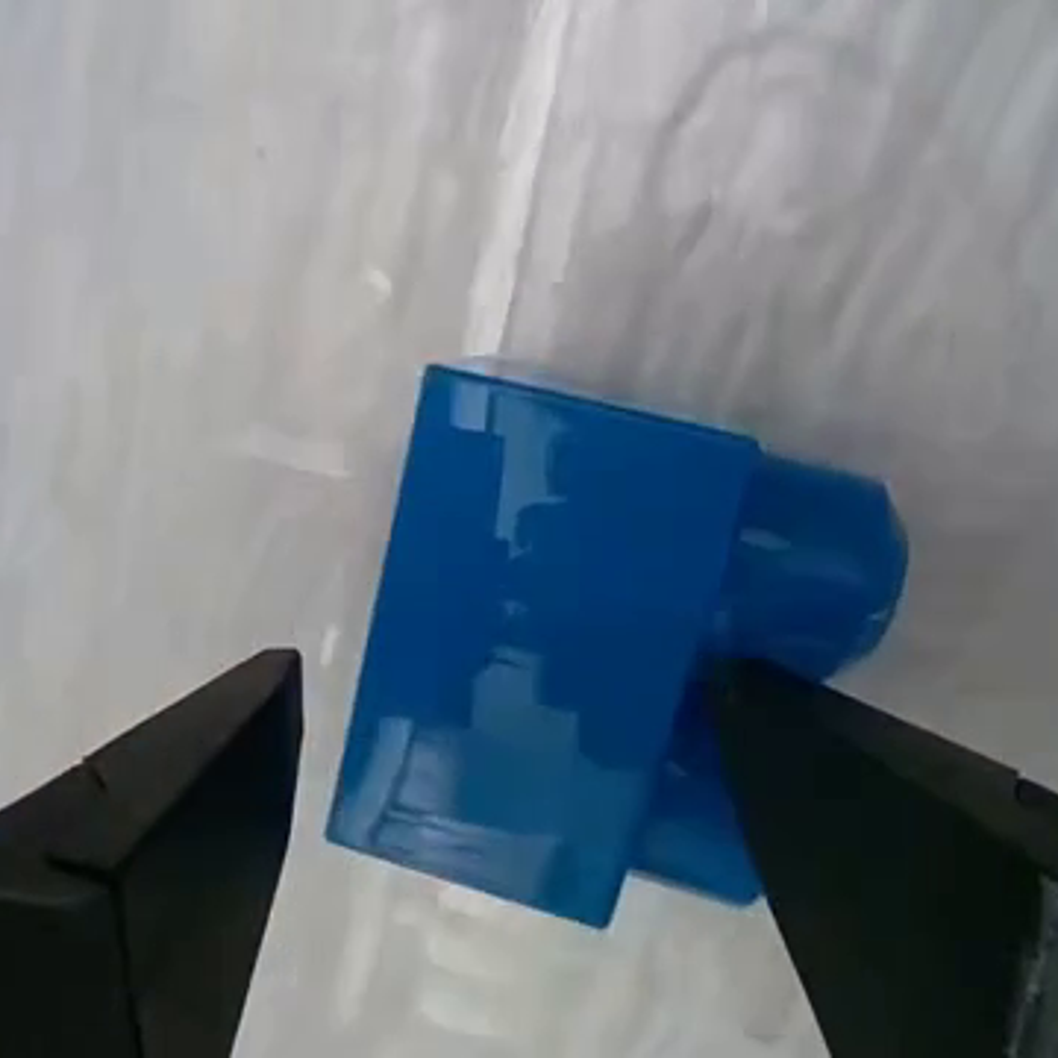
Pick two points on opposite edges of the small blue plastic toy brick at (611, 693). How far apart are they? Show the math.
Physical span ~ 5.5 cm
Edges: (558, 913), (677, 422)
Span in the image = sqrt((677 - 558)**2 + (913 - 422)**2) = 505 px
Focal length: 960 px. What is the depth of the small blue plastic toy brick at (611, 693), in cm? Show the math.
Distance from the camera = focal length * physical span / span in the image = 960 * 5.5 / 505 = 10.5 cm
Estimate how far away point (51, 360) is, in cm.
15.8
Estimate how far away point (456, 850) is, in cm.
10.5
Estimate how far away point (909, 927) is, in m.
0.070
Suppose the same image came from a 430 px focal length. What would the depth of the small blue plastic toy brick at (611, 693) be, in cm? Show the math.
Distance from the camera = focal length * physical span / span in the image = 430 * 5.5 / 505 = 4.7 cm
